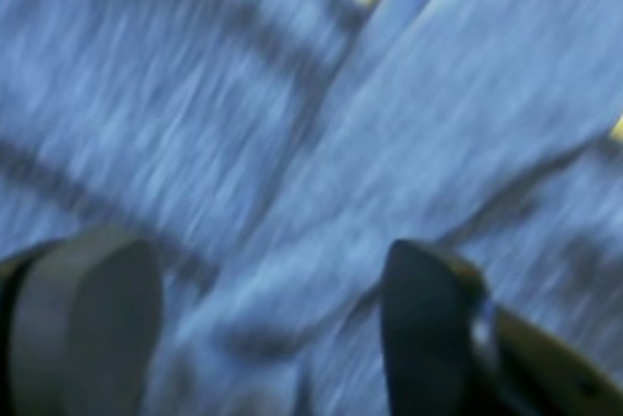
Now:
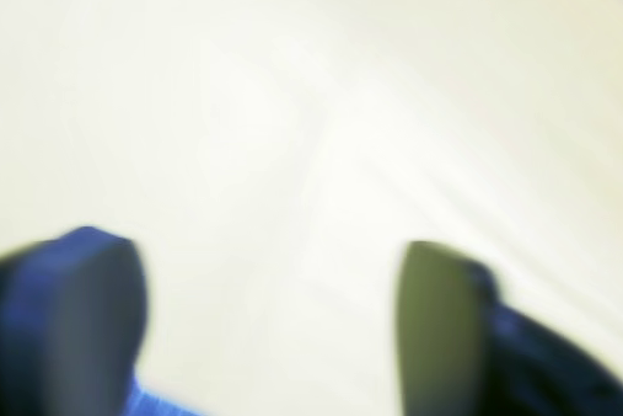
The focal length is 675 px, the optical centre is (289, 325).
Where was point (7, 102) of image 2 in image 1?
out of view
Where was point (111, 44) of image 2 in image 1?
out of view
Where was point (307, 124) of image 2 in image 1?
out of view
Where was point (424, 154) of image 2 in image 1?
out of view
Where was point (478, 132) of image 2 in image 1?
out of view
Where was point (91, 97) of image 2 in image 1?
out of view
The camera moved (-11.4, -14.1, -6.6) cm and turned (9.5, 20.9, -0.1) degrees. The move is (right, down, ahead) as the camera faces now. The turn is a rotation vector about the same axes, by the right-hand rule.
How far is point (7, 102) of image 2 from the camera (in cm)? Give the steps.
In image 1: out of view, so can't triangulate
Depth by eye ~ 23.9 cm
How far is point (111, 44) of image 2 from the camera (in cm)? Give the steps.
In image 1: out of view, so can't triangulate
Depth by eye ~ 26.7 cm
